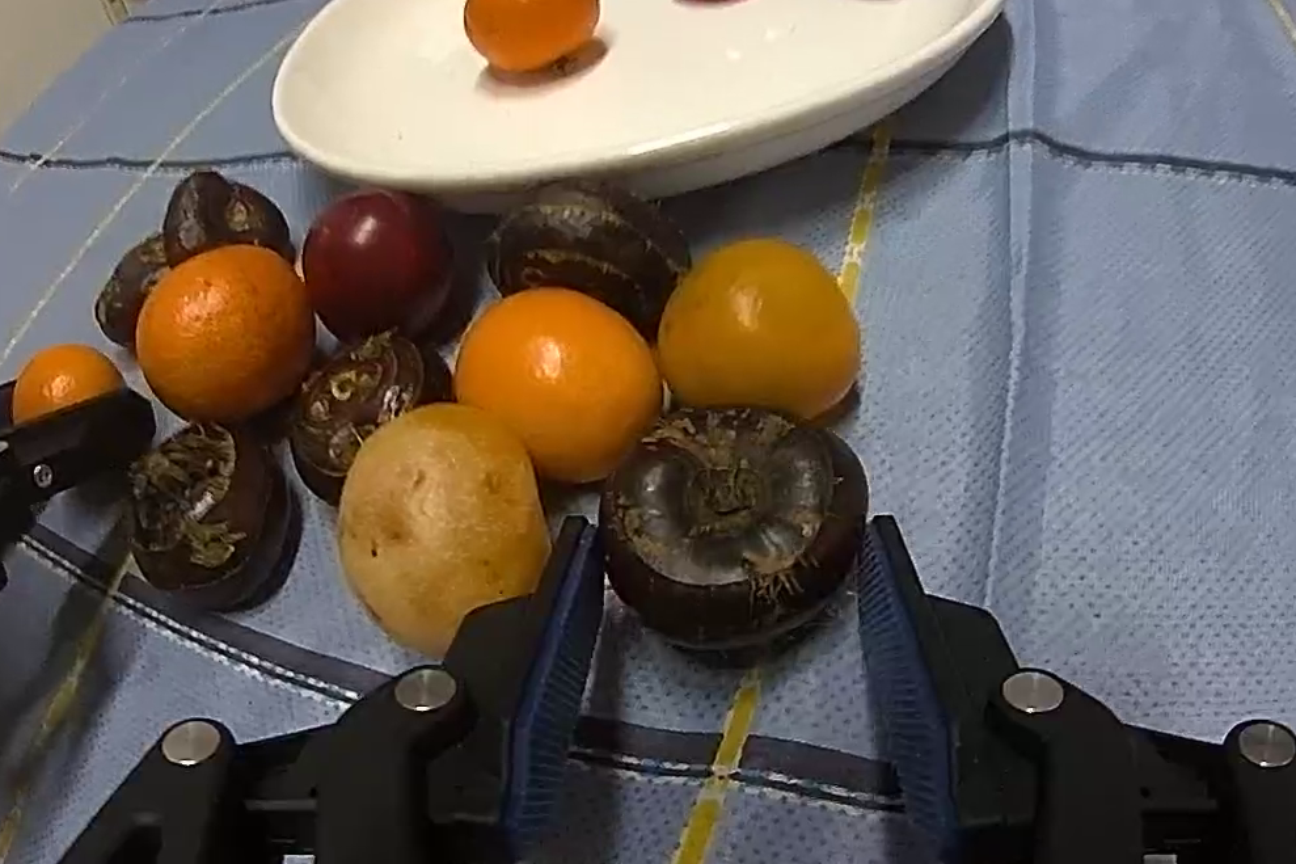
Query: Going by the photo, to move the dark chestnut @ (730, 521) to where the pale yellow round fruit @ (439, 532) is, would you go right or left? Format: JSON
Result: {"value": "left"}
Query: Toward which side of the frame must the pale yellow round fruit @ (439, 532) be moved to get to the white oval plate @ (695, 95)? Say left or right. Format: JSON
Result: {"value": "right"}
Query: vertically in the picture, does the pale yellow round fruit @ (439, 532) go down or up to reach the white oval plate @ (695, 95)? Format: JSON
Result: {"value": "up"}
Query: Answer down or up: on screen, which way is the dark chestnut from the white oval plate @ (695, 95)? Format: JSON
Result: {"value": "down"}
